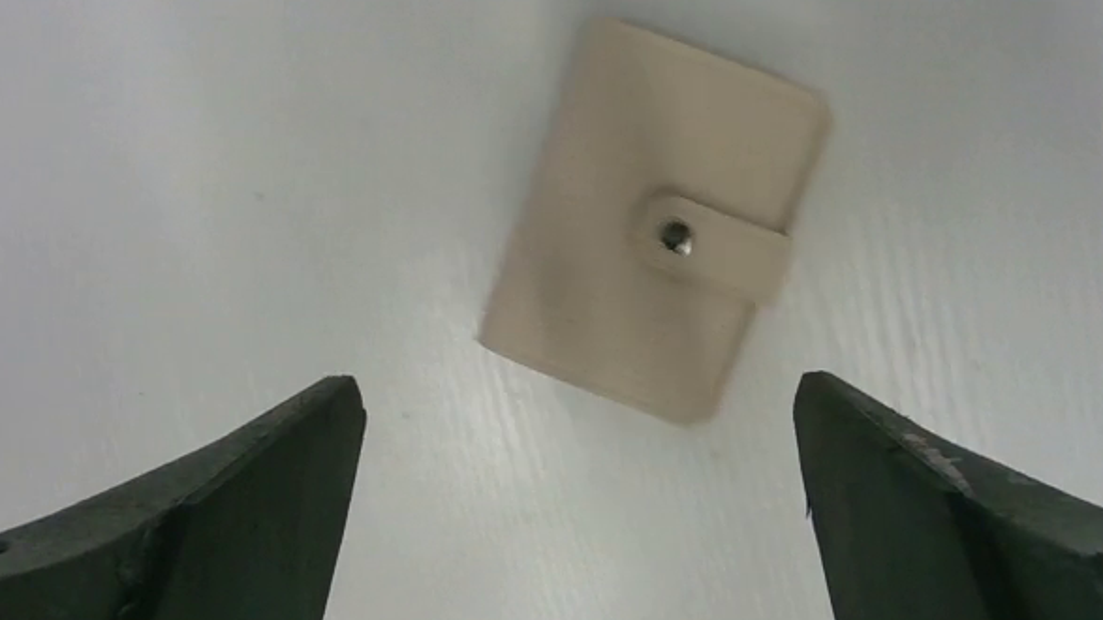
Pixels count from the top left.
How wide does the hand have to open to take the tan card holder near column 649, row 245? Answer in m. Approximately 0.080 metres.
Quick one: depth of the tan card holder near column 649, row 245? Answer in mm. 247 millimetres, roughly.
